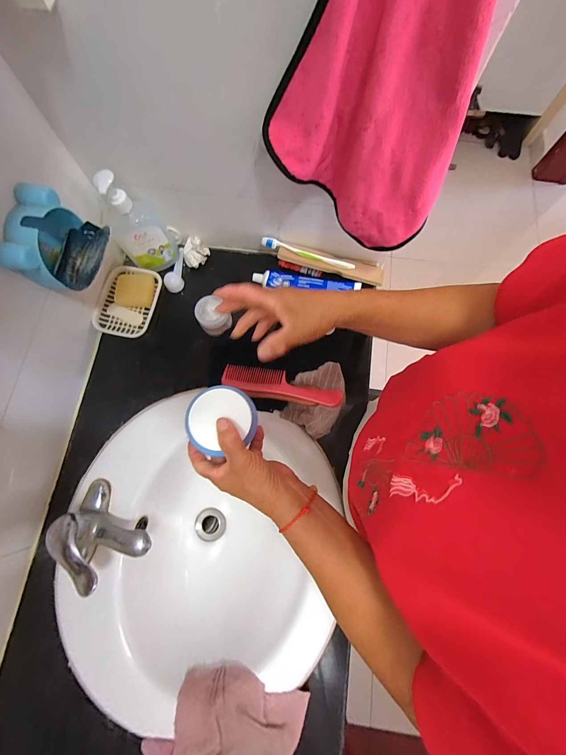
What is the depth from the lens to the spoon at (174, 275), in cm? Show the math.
Edge pixels: (179, 247), (180, 292)
True size across the line of sight ~ 8.8 cm
Size in the image = sqrt((180 - 179)**2 + (292 - 247)**2) = 45 px
Focal length ~ 310 px
Distance from the camera = focal length * true size / size in the image = 310 * 8.8 / 45 = 60.6 cm
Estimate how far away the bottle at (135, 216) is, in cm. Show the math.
Edge pixels: (92, 178), (170, 267)
True size across the line of sight ~ 20.2 cm
Size in the image = sqrt((170 - 92)**2 + (267 - 178)**2) = 118 px
Distance from the camera = focal length * true size / size in the image = 310 * 20.2 / 118 = 53.1 cm
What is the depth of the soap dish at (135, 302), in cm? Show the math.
Edge pixels: (138, 268), (115, 336)
True size across the line of sight ~ 13.4 cm
Size in the image = sqrt((138 - 115)**2 + (336 - 268)**2) = 72 px
Distance from the camera = focal length * true size / size in the image = 310 * 13.4 / 72 = 57.7 cm
